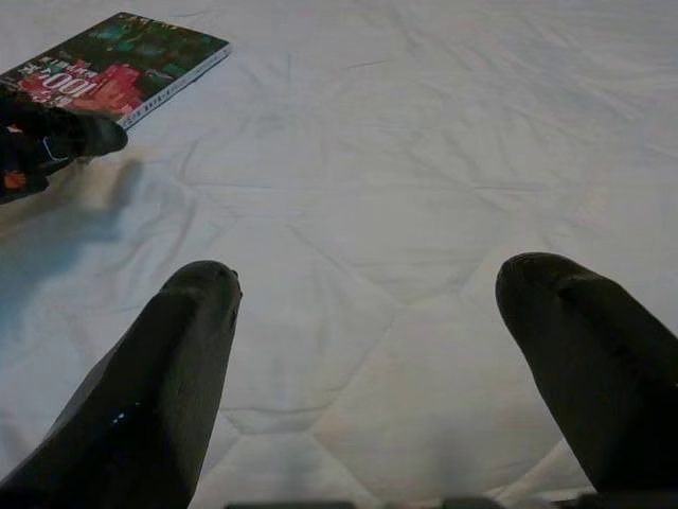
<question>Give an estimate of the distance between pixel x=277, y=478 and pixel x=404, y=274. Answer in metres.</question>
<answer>0.138 m.</answer>
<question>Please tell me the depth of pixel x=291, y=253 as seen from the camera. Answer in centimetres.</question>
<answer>28.1 cm.</answer>
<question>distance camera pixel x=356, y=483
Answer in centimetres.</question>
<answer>23.3 cm.</answer>
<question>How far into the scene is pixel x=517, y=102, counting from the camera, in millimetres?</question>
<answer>401 mm.</answer>
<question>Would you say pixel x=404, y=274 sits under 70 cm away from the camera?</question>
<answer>Yes.</answer>
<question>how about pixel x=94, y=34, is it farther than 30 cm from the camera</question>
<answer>Yes.</answer>
